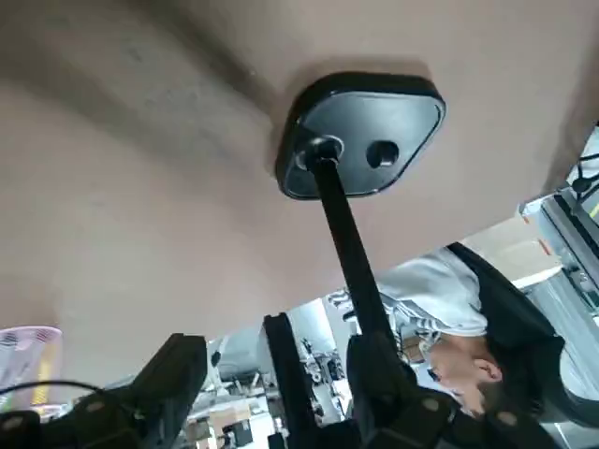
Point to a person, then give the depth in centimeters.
(468,318), 85 centimeters
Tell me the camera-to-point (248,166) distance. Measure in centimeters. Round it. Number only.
29
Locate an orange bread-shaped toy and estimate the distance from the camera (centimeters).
orange bread-shaped toy not visible
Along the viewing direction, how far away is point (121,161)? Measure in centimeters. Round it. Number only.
25
